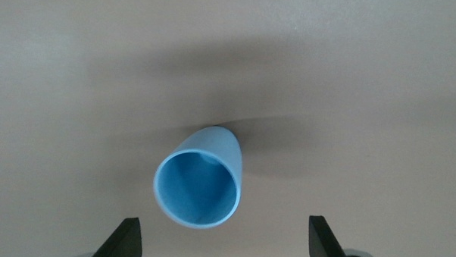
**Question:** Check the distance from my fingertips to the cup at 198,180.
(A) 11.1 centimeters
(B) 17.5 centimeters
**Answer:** (B)

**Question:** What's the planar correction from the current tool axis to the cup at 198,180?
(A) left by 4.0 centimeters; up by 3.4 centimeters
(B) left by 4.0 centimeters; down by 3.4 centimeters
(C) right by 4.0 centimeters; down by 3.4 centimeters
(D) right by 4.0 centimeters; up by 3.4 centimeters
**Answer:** (B)

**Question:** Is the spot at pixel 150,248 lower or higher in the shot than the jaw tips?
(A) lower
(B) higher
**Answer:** (A)

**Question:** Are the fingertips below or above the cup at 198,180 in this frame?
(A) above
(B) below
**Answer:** (B)

